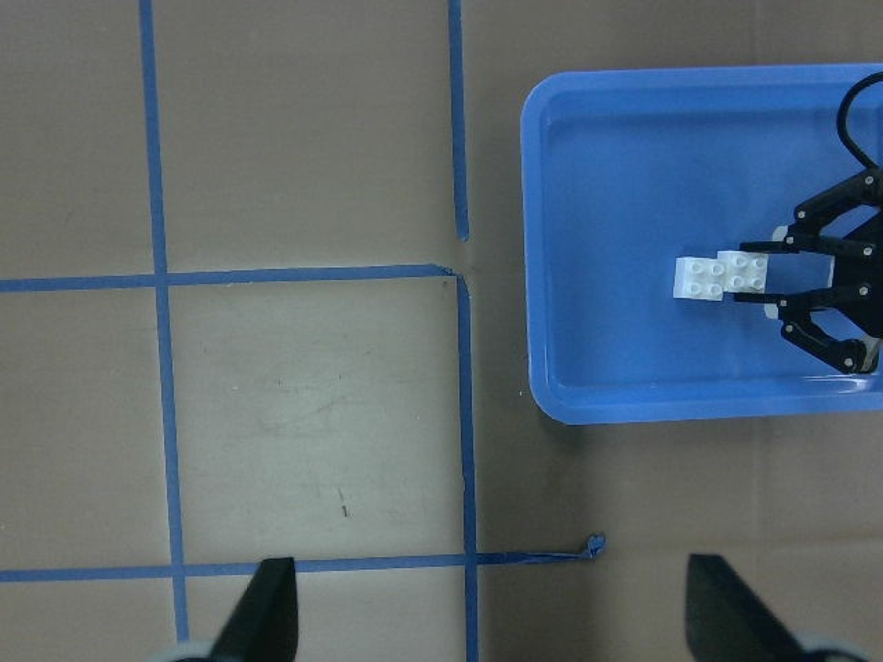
**Is the tray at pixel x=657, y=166 positioned to the left or right of the gripper in this frame?**
right

**In the gripper's frame, where vertically is the tray compared with the gripper's line of pointing? No need to be exact.**
15 cm up

**How far is the tray in front of your fingers, counting only the gripper's forward direction? No need to be exact.**
37 cm

